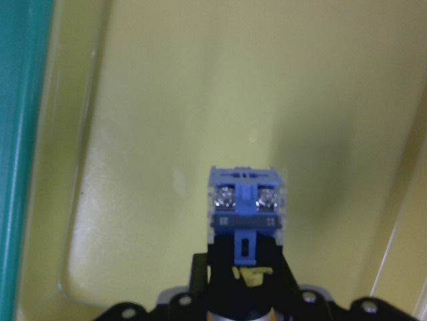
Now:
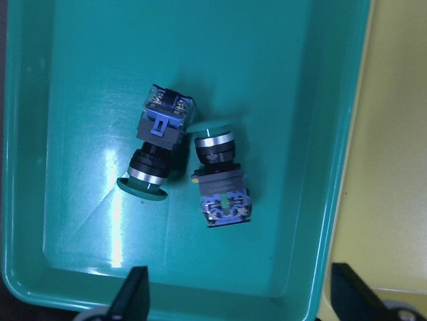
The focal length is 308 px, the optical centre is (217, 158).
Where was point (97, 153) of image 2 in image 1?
out of view
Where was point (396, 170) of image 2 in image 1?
[146, 168]
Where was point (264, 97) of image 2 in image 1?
out of view
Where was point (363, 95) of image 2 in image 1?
[103, 71]
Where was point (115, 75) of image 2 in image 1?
out of view
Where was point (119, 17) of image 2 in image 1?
out of view
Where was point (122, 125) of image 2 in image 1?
out of view
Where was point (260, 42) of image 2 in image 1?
out of view
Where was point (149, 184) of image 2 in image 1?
out of view
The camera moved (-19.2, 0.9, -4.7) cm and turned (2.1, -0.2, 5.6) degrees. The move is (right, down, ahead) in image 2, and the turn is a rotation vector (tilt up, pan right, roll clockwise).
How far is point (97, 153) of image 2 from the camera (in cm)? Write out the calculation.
In image 1: out of view, so can't triangulate
Depth ≈ 25.2 cm
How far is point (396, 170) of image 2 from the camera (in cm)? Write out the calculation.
In image 1: (146, 168)
Lens distortion: small
With the camera's turn undone = (146, 168) rotated by (-2.1, 0.2, -5.6) degrees = (149, 186)
Disparity in x = 149 − 396 = -247 px
Pixels from centre = 149 − 217 = -68 px
Depth = (focal length × move right − pixels from centre × move ahead) / disparity = (308 × (-19.2) − (-68) × (-4.7)) / (-247) = (-5913.6 − 319.6) / (-247) = -6233.2 / (-247) = 25.2 cm
